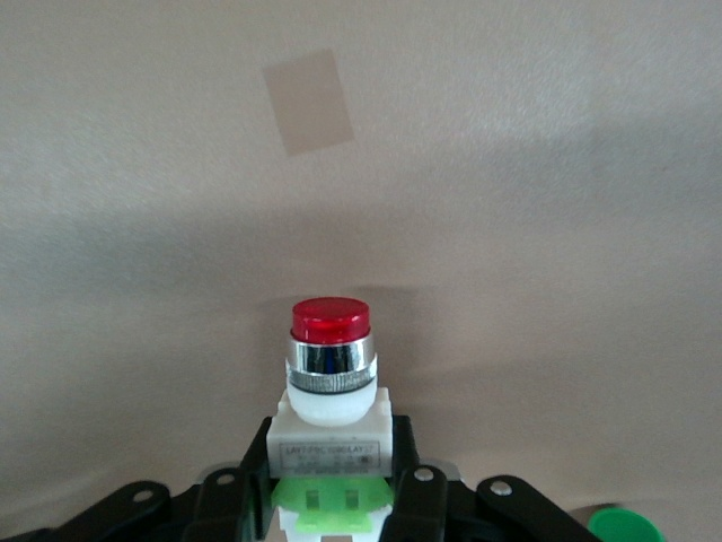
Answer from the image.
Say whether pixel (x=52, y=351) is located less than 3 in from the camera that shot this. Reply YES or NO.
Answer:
NO.
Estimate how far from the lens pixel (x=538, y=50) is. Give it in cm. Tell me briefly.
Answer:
Pixel (x=538, y=50) has a depth from the camera of 13.9 cm.
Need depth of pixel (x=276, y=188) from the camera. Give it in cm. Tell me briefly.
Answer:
In camera coordinates, pixel (x=276, y=188) has a depth of 14.7 cm.
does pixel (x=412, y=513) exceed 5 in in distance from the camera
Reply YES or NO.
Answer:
NO.
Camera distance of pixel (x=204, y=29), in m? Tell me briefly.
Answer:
The distance between the lens and pixel (x=204, y=29) is 0.137 m.
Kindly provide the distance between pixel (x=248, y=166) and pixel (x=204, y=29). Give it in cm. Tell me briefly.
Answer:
Measured in 3D, the distance from pixel (x=248, y=166) to pixel (x=204, y=29) is 4.4 cm.
